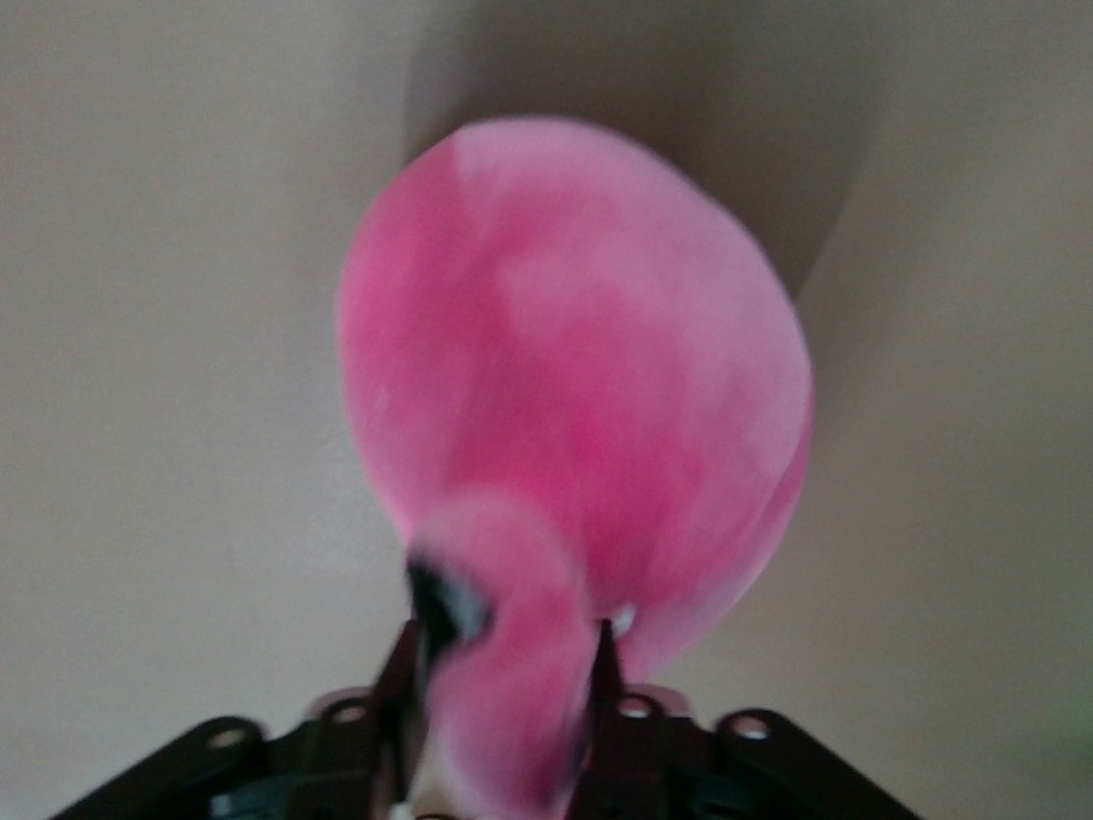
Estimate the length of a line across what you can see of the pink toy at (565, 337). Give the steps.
Actual span ≈ 16.2 cm
Edge pixels: (510, 121), (651, 670)
Apparent span = √((651 - 510)² + (670 - 121)²) = 567 px
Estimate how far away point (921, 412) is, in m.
0.321
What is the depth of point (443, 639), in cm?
13.8
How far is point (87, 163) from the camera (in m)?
0.236
